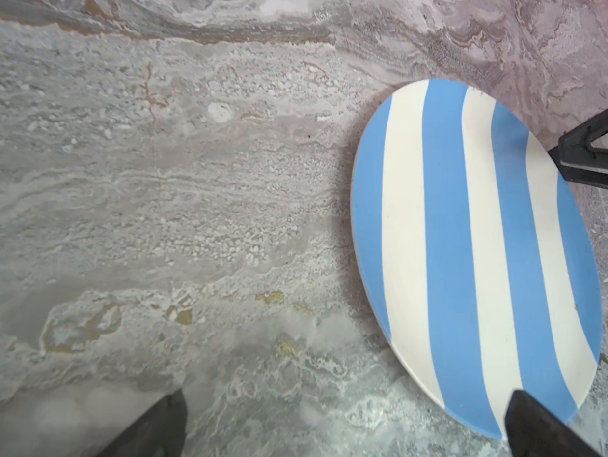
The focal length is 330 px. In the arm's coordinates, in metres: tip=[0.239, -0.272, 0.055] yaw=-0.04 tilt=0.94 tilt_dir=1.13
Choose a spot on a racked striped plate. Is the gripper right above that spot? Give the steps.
Racked striped plate: pixel (475, 257)
Going straight down, the gripper lands at: (293, 394)
Gap right in the image ~ 0.107 m
Gap up in the image ~ 0.064 m
Image right, in the arm's axes = (cos(yaw), sin(yaw)) = (cos(-0.04), sin(-0.04)) = (0.999, -0.040)
Image up, in the arm's axes = (-sin(yaw), cos(yaw)) = (0.040, 0.999)
Move = gap right * image right + gap up * image up = 0.107 * (0.999, -0.040) + 0.064 * (0.040, 0.999) = (0.109, 0.060) m
New position = tip + move = (0.239, -0.272) + (0.109, 0.060) = (0.348, -0.212) m
Distance to move = sqrt(0.109**2 + 0.060**2) = 0.124 m
Lined up (within 0.02 m)? 0.124 >= 0.02, so no
